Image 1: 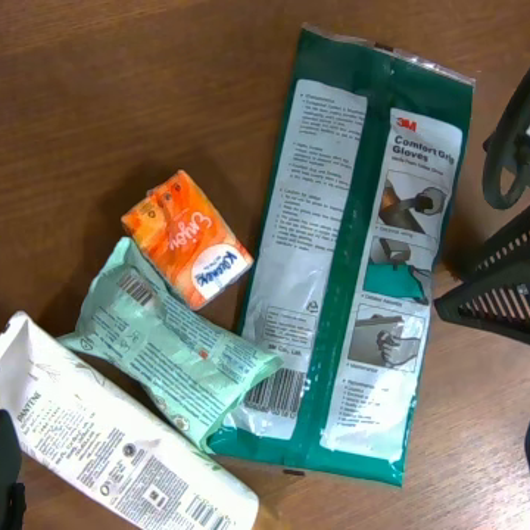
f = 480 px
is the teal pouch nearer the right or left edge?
Right.
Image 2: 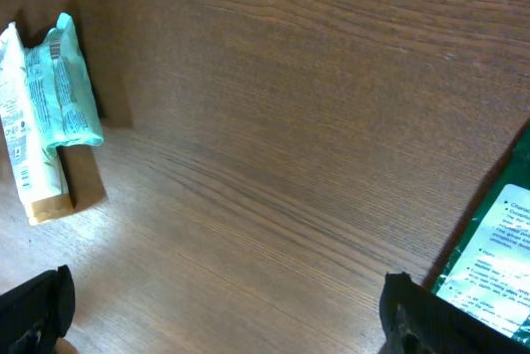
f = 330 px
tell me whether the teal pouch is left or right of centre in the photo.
Left.
